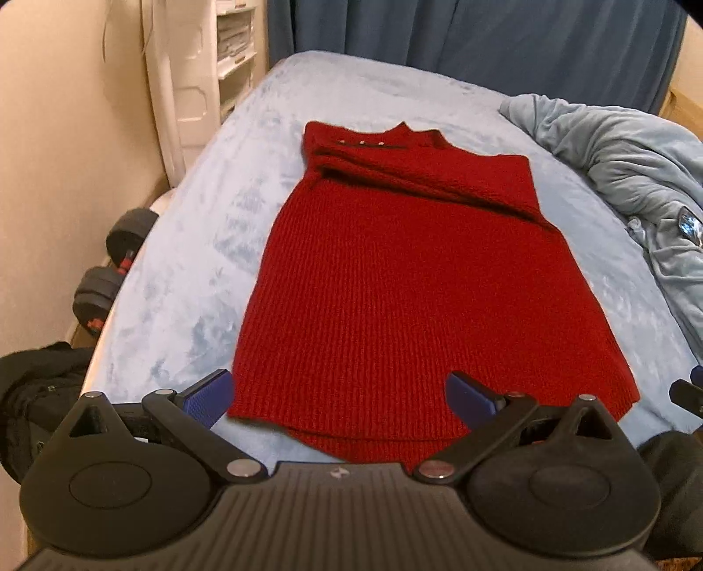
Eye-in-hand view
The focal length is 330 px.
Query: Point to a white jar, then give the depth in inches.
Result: White jar not visible.
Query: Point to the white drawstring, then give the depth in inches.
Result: Not found.
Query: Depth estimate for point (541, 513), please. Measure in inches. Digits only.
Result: 1.6
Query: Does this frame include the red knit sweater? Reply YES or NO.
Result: YES.
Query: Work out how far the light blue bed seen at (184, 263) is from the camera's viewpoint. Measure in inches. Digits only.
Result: 14.0
